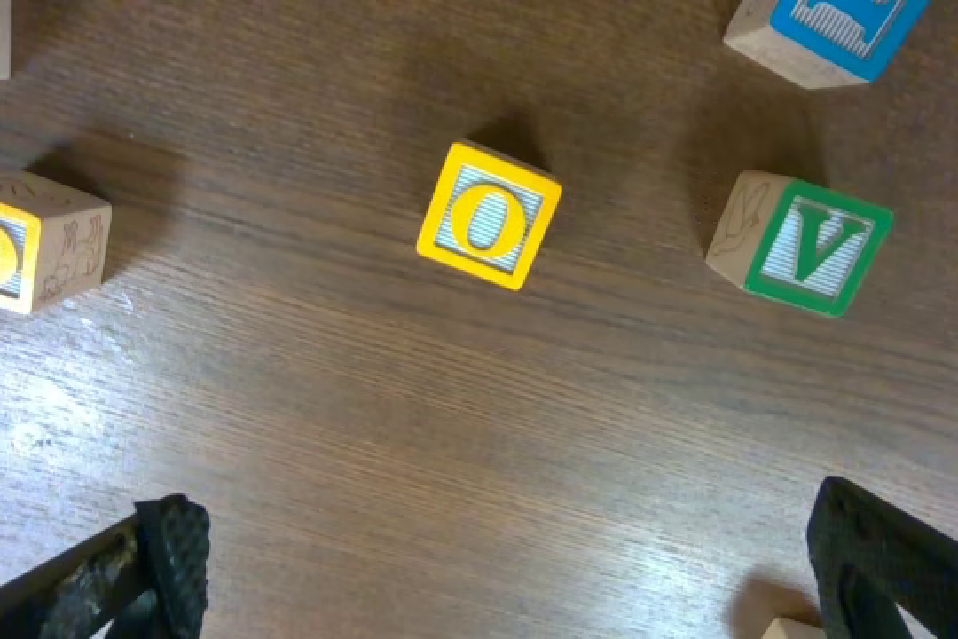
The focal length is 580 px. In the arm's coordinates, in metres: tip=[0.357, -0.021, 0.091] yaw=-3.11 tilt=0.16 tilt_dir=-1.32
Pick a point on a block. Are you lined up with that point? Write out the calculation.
Block: at (15, 229)
Going straight down, the gripper lands at: (498, 334)
Gap right in the image ≈ -0.129 m
Gap up in the image ≈ 0.038 m
Image right, in the arm's axes = (cos(yaw), sin(yaw)) = (cos(-3.11), sin(-3.11)) = (-1.000, -0.032)
Image up, in the arm's axes = (-sin(yaw), cos(yaw)) = (0.032, -1.000)
Move = gap right · image right + gap up · image up = -0.129 · (-1.000, -0.032) + 0.038 · (0.032, -1.000) = (0.130, -0.034) m
Goal = tip + move = (0.357, -0.021) + (0.130, -0.034) = (0.487, -0.055) m
Distance to move = √(0.130² + (-0.034)²) = 0.134 m
Lined up (within 0.02 m)? 0.134 ≥ 0.02, so no
